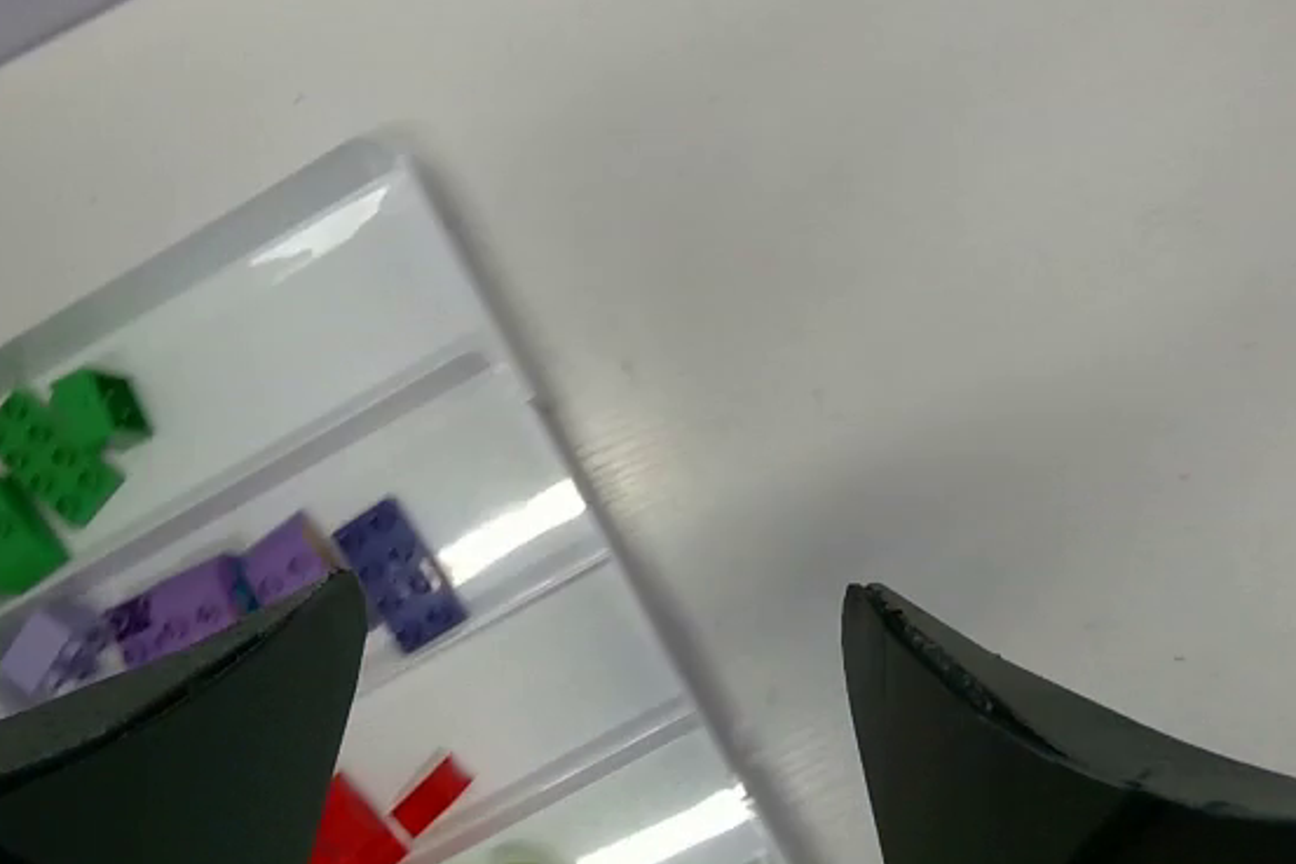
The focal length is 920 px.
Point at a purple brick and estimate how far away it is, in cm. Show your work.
Location: (200, 600)
Edges: (118, 640), (245, 580)
Apparent span = √((245 - 118)² + (640 - 580)²) = 140 px
Real span ≈ 6.3 cm
Depth = focal length × real span / apparent span = 920 × 6.3 / 140 = 41.4 cm
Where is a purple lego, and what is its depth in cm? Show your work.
Location: (408, 588)
Edges: (361, 516), (435, 636)
Apparent span = √((435 - 361)² + (636 - 516)²) = 141 px
Real span ≈ 6.3 cm
Depth = focal length × real span / apparent span = 920 × 6.3 / 141 = 41.1 cm
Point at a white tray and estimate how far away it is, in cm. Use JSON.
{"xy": [315, 352], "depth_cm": 42.0}
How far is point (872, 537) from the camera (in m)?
0.41
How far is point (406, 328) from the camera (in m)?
0.42
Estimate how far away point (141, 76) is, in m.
0.43
